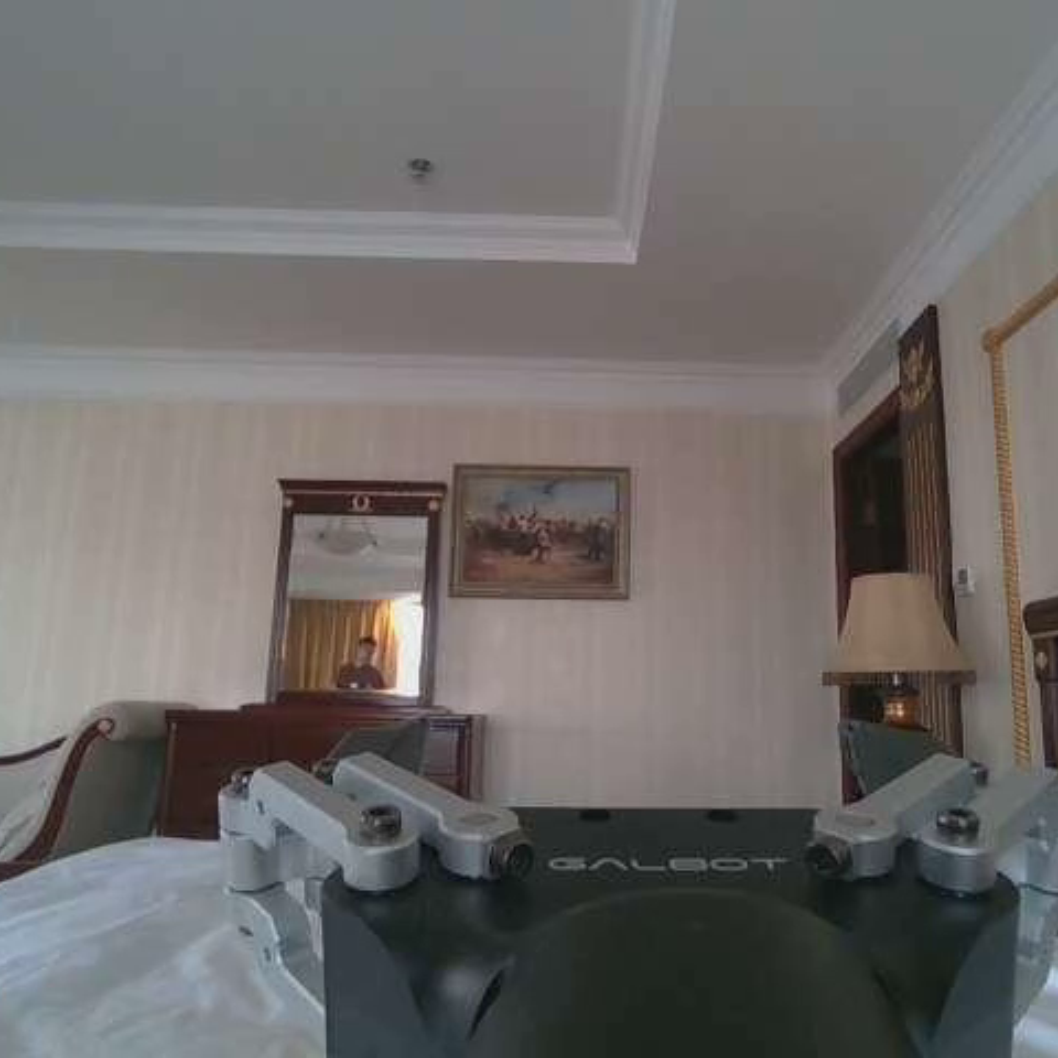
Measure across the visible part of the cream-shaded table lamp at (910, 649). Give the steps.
True size ~ 36.6 cm
Opposite edges: (842, 629), (971, 668)
Apparent size = sqrt((971 - 842)**2 + (668 - 629)**2) = 135 px
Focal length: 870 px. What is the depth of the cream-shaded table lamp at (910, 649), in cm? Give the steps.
Distance = focal length * true size / apparent size = 870 * 36.6 / 135 = 235.9 cm
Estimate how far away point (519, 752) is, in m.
3.701
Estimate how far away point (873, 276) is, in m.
3.182
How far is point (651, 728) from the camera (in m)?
3.737
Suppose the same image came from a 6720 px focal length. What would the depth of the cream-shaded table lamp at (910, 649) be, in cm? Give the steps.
Distance = focal length * true size / apparent size = 6720 * 36.6 / 135 = 1821.9 cm
